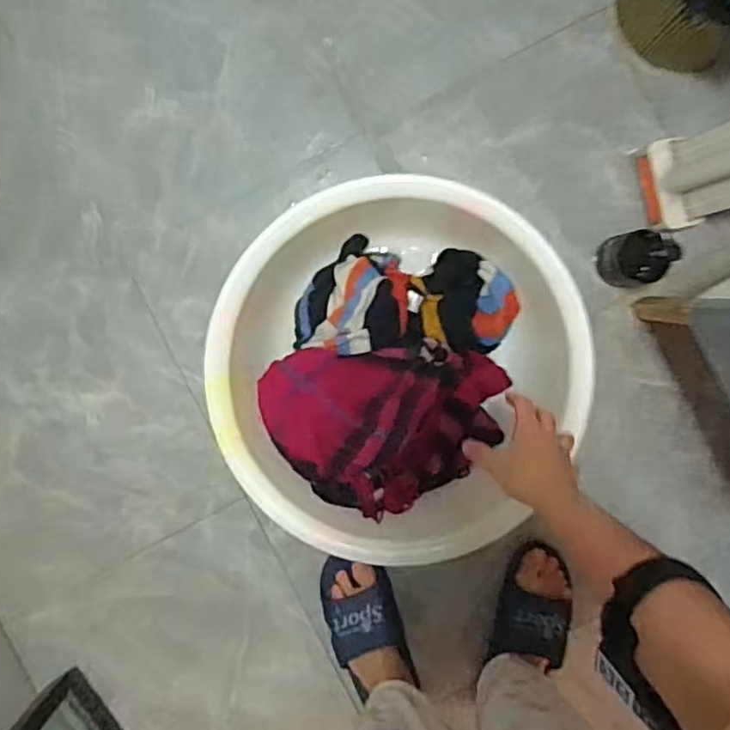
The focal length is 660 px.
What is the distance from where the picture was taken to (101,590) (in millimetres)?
985

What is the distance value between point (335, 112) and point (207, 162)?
0.645 feet

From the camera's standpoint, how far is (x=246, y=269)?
796mm

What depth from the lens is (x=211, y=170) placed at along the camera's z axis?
36.82 inches

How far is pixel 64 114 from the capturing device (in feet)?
3.057

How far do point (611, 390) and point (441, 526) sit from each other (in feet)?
1.033

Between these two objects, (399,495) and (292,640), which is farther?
(292,640)

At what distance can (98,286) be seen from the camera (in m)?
0.952

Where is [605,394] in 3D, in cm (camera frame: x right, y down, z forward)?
(35.2, 4.2, 95.0)

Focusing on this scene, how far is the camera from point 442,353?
908 millimetres

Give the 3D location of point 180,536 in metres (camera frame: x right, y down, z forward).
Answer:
(-0.261, 0.241, 0.990)

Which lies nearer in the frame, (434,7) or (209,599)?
(434,7)

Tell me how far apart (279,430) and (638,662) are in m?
0.531

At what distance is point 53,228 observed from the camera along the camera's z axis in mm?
943

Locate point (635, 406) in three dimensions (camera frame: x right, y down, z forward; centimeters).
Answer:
(39.0, 5.9, 93.8)

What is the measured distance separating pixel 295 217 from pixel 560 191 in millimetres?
403

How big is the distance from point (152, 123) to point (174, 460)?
48.4cm

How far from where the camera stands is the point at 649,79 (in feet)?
2.937

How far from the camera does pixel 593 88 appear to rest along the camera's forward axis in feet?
2.967

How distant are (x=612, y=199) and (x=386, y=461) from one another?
0.489 metres
